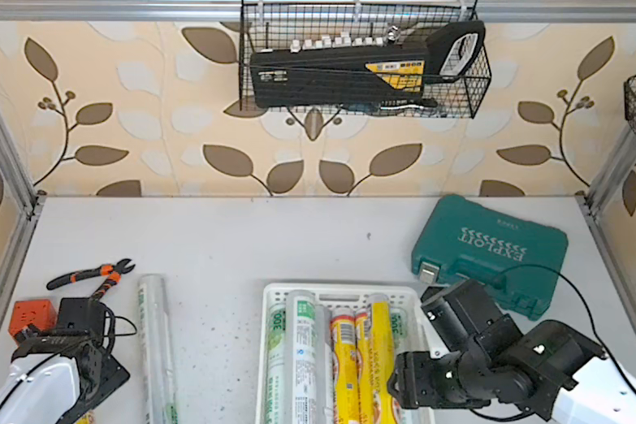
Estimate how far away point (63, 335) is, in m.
0.717
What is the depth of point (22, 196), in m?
1.237
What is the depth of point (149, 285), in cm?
105.0
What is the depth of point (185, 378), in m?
0.971
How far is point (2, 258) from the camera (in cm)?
120.0
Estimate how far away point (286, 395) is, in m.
0.888
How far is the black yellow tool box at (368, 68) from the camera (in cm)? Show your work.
Edge pixels: (365, 33), (371, 102)
True size ≈ 9.5 cm
Size in the image = sqrt((371 - 365)^2 + (102 - 33)^2) = 69 px
Focal length ≈ 600 px
Depth = focal length * true size / size in the image = 600 * 9.5 / 69 = 82.6 cm
